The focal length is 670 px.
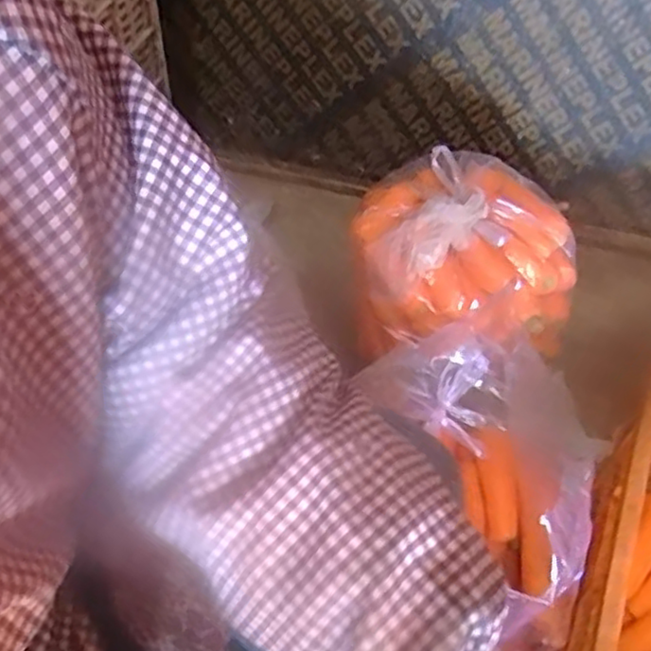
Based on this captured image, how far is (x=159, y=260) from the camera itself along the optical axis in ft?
0.890

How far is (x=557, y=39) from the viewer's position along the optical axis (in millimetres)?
936

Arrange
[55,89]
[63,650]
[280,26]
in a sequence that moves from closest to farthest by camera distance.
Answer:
[55,89], [63,650], [280,26]

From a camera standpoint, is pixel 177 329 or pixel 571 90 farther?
pixel 571 90

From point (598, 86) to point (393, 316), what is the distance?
51.3cm

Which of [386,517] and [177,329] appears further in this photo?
[177,329]

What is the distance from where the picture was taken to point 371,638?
0.243 metres

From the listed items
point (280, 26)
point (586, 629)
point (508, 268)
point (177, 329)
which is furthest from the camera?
point (280, 26)

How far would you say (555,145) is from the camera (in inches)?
39.75

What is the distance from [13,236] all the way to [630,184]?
3.291ft

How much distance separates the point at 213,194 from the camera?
0.283 m

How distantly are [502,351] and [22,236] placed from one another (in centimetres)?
48.5

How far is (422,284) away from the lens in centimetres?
68.6

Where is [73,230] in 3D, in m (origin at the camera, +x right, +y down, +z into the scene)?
(-0.084, -0.032, 0.224)

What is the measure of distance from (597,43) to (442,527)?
34.29 inches

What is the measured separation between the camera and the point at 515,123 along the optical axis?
1012mm

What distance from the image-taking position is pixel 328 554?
25.8cm

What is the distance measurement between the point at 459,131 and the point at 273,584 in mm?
916

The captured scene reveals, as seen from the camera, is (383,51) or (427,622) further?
(383,51)

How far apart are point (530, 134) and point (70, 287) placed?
3.005ft

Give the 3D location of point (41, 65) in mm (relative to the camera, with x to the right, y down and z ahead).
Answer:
(-83, -76, 196)

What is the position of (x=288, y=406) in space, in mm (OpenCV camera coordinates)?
(-16, 36, 296)

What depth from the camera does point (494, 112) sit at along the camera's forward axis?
1019mm
